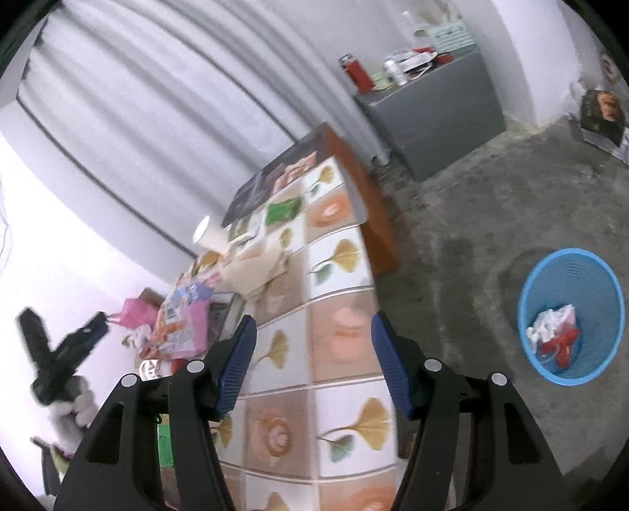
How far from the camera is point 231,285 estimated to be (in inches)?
17.03

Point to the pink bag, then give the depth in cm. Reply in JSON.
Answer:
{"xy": [188, 327], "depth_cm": 35.0}

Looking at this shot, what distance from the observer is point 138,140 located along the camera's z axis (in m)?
0.91

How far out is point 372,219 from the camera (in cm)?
70.9

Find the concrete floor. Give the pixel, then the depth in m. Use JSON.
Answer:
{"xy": [491, 204], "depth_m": 0.661}

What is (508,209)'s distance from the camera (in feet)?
1.98

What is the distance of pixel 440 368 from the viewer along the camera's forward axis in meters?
0.07

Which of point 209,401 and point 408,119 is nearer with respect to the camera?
point 209,401

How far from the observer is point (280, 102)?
83.4 centimetres

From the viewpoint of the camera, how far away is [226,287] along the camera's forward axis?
44.6 centimetres

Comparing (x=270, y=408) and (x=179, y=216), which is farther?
(x=179, y=216)

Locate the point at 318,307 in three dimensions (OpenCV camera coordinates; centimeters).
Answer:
(0.6, 5.5, 27.0)

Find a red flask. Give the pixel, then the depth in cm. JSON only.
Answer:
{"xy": [360, 73], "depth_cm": 79.7}

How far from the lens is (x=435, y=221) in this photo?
31.47 inches

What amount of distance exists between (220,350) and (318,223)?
11.67 inches

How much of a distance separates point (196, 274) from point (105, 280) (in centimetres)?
120.9

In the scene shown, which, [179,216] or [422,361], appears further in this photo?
[179,216]

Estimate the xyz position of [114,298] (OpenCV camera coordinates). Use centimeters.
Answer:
(-143.2, 28.3, 130.6)

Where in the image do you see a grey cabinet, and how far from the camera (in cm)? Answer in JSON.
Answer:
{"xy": [436, 114], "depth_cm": 71.3}

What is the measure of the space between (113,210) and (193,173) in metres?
0.61

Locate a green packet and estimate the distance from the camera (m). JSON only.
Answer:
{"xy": [283, 208], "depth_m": 0.438}

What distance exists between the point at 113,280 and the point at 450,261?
1.83 meters

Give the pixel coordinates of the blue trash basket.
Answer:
(571, 314)
